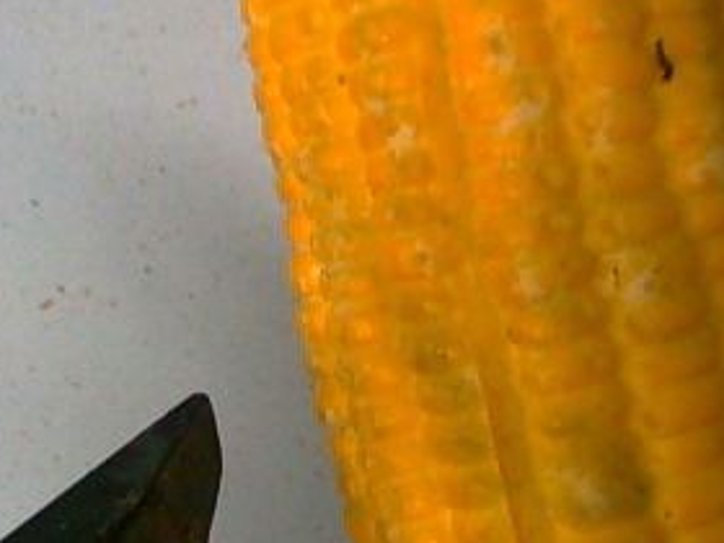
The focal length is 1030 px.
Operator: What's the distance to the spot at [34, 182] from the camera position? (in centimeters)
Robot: about 14.2 centimeters
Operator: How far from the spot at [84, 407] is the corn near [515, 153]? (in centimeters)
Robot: about 8.6 centimeters
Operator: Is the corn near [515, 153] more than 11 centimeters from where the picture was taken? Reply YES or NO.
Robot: NO
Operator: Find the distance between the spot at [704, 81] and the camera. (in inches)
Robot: about 3.2 inches
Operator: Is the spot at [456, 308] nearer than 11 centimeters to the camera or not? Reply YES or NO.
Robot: YES
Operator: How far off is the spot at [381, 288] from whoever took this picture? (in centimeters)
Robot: about 8.7 centimeters
